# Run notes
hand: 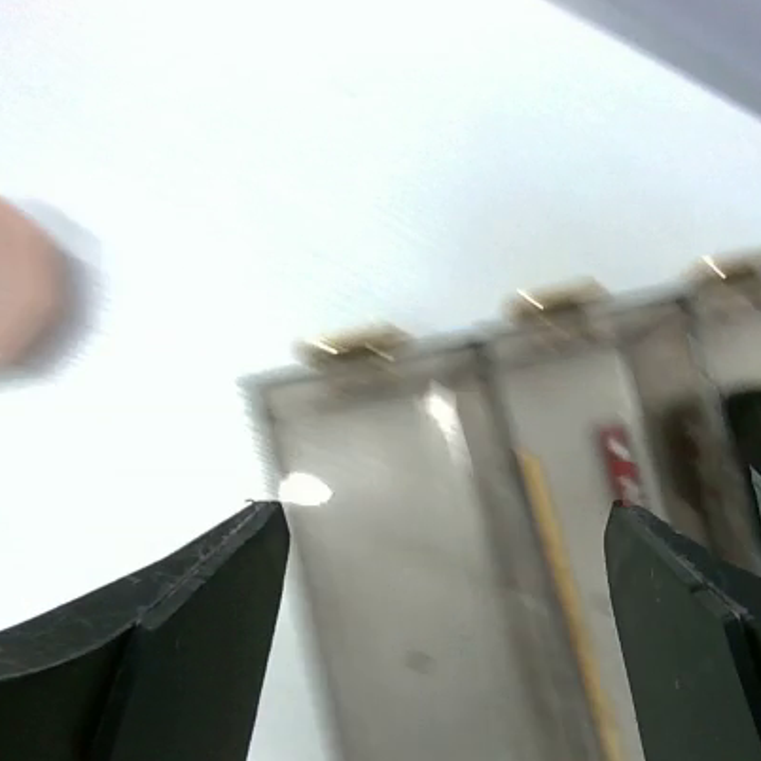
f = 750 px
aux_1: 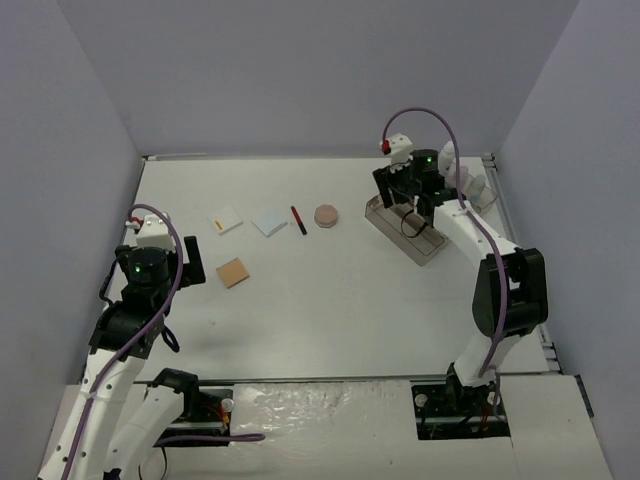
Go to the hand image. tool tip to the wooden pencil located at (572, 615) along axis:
6cm
